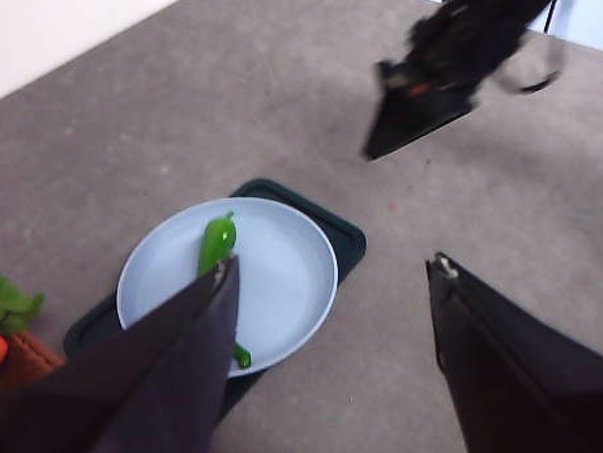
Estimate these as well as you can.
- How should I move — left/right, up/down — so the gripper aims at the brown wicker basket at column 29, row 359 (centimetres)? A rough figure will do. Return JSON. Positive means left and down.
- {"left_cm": 24, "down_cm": 24}
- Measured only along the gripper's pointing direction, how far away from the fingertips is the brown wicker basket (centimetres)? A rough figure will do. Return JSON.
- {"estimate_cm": 26}
